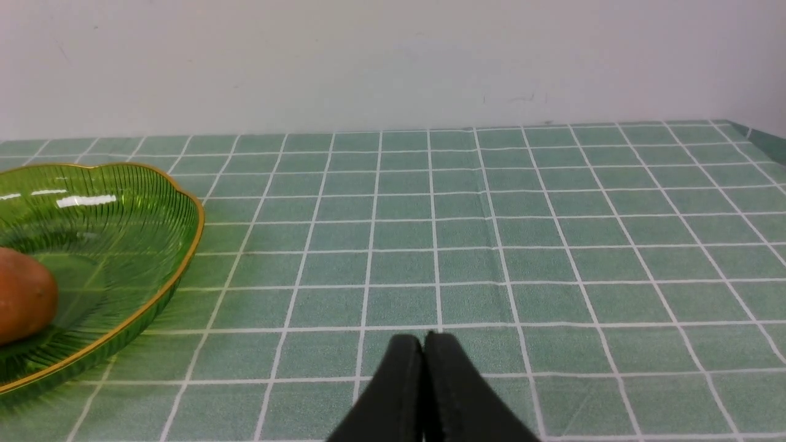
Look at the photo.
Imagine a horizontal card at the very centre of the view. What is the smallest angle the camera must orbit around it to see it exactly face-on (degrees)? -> 55°.
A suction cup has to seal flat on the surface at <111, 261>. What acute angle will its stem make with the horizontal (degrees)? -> 89°.
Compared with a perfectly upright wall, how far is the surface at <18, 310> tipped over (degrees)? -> 9°.
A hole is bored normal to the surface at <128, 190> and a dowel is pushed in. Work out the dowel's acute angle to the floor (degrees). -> 32°.
